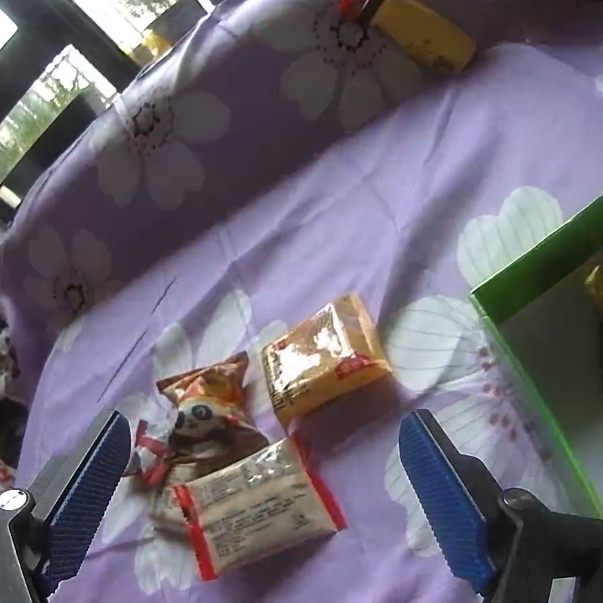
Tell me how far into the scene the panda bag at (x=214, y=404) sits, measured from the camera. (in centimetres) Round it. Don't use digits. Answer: Twenty-nine centimetres.
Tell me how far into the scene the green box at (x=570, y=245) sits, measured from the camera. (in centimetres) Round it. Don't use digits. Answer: Sixteen centimetres.
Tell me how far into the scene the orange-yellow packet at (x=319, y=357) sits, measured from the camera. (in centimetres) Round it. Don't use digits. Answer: Twenty-seven centimetres.
